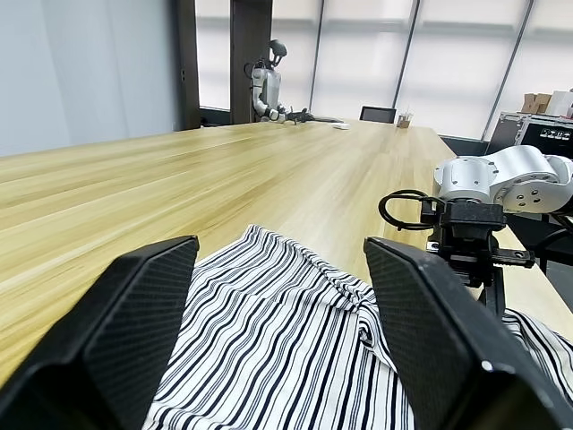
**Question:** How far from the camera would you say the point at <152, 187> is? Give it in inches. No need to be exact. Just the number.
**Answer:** 23

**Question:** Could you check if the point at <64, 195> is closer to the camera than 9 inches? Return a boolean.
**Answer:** false

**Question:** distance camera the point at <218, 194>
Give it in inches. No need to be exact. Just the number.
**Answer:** 23

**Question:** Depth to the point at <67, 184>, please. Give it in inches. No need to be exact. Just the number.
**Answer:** 21

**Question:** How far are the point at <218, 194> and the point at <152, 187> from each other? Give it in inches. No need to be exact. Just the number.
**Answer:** 6

